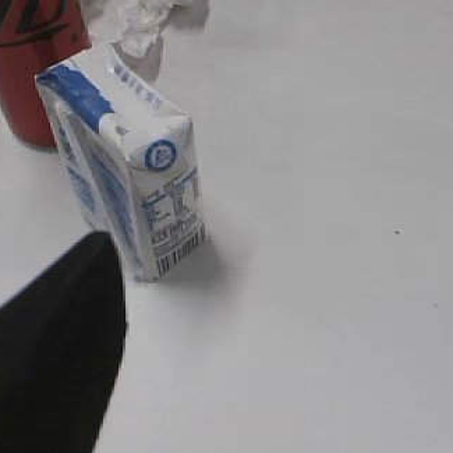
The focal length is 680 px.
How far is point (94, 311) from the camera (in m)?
0.103
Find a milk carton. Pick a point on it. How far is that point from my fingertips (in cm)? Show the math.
Where the fingertips would meet: at (300, 285), depth ≈ 12.1 cm
Milk carton: at (126, 142), depth ≈ 26.4 cm
Ahead = object depth - fingertip depth = 26.4 - 12.1 = 14.3 cm
Right of the fingertips ≈ -6.9 cm
Down from the fingertips ≈ -2.5 cm
Straight-line distance = √(ahead² + right² + down²) = √(14.3² + (-6.9)² + (-2.5)²) = 16.1 cm
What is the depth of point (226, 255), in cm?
35.4
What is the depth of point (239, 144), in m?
0.400
